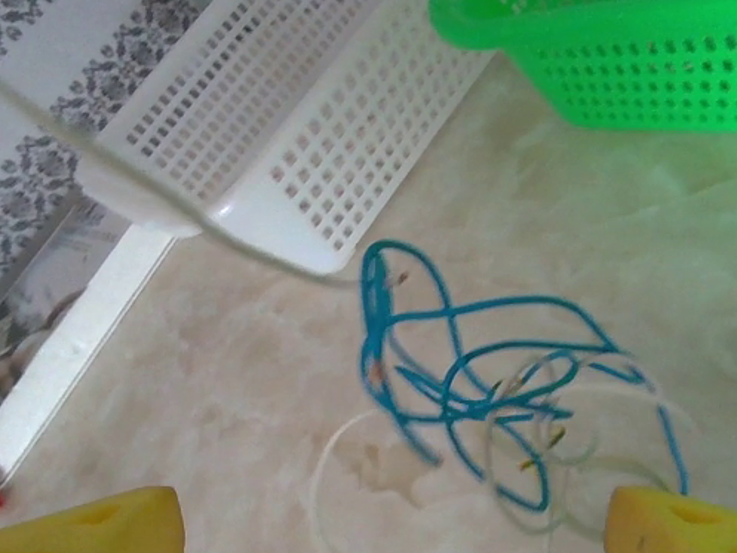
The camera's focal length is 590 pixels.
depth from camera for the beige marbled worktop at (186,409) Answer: Estimated at 38.2 centimeters.
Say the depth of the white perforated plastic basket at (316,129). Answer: 29.9 centimeters, roughly.
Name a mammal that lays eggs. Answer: The echidna is a mammal that lays eggs.
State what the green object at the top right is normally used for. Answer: Holding or storing small items
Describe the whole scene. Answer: A tangle of blue and pale wires lies on a beige marbled surface. A white perforated plastic basket is at the upper left and a green one is at the upper right. Yellow gripper fingertips show at the two bottom corners.
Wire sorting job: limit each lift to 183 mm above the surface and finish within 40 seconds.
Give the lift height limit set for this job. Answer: 183 mm
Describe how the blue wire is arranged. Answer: The blue wire is loosely looped and tangled.
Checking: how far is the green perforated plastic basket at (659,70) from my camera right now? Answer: The green perforated plastic basket at (659,70) sits about 23.3 centimeters away.
